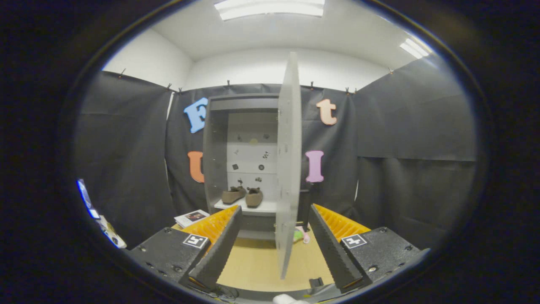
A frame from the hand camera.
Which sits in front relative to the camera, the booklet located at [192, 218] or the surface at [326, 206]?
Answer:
The booklet located at [192, 218]
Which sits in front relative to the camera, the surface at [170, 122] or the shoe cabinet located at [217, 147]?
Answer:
The shoe cabinet located at [217, 147]
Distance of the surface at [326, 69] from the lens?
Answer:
117.1 cm
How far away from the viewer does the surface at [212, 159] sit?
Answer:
65.6 cm
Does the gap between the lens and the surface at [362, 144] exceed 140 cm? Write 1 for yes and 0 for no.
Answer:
0
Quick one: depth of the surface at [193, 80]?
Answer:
117.0 cm
